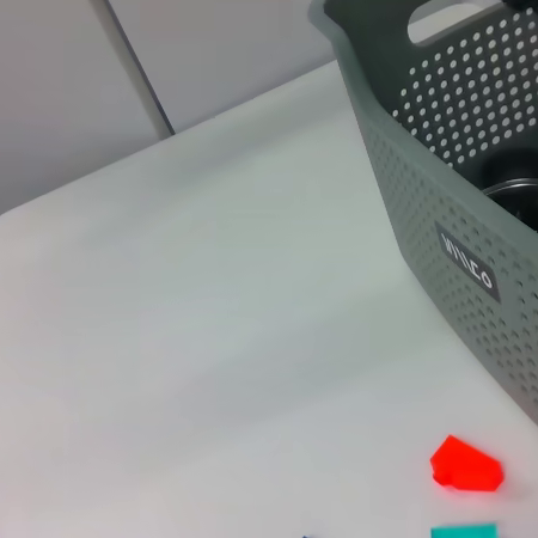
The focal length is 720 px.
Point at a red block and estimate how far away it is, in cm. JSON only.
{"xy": [466, 463], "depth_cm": 37.3}
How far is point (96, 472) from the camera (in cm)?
46.8
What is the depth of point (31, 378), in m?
0.563
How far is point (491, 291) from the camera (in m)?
0.343
